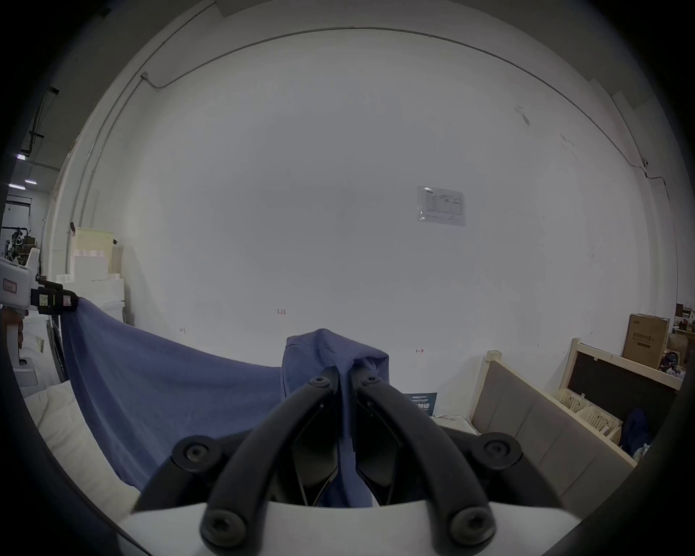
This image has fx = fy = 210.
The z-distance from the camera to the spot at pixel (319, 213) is 83.8 cm.
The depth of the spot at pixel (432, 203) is 79.9 cm.
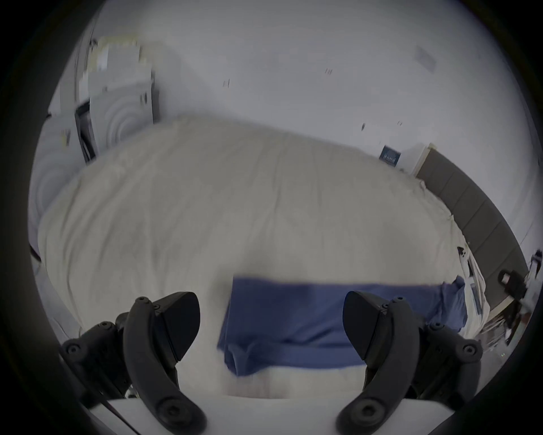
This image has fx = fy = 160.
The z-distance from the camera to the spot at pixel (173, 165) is 42.9 cm.
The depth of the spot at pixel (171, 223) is 28.8 cm.
